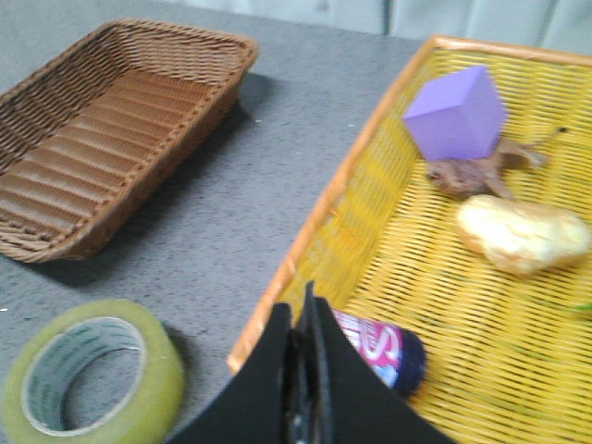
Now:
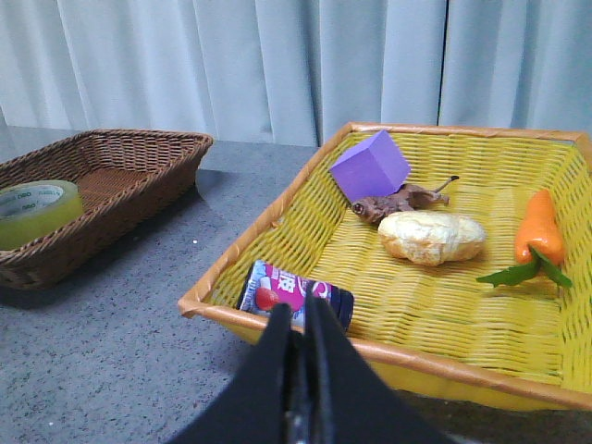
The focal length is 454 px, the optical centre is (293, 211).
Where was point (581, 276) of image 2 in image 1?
out of view
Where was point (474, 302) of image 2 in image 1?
[560, 326]
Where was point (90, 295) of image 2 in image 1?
[136, 270]
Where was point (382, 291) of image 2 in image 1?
[453, 302]
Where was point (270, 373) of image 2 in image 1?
on the gripper
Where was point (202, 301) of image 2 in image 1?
hidden
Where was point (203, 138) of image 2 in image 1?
[246, 47]
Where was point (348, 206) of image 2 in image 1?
[419, 160]
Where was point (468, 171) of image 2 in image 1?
[579, 113]
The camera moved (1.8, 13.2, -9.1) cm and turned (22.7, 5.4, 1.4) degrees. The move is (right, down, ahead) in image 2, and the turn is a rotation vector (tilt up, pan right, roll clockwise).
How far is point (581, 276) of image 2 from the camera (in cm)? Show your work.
Match in image 1: out of view, so can't triangulate
Depth ≈ 36.6 cm
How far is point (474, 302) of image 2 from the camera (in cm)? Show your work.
Match in image 1: (560, 326)
Lens distortion: small
Without the rotation = (560, 326) rotated by (-22.7, -5.4, -1.4) degrees = (556, 530)
Disparity in y = 530 - 302 = 228 px
Pixels from centre = 530 - 211 = 319 px
Depth = (focal length × move down - pixels from centre × move ahead) / disparity = (454 × 13.2 - 319 × (-9.1)) / 228 = (5992.8 - (-2902.9)) / 228 = 8895.7 / 228 = 39.0 cm
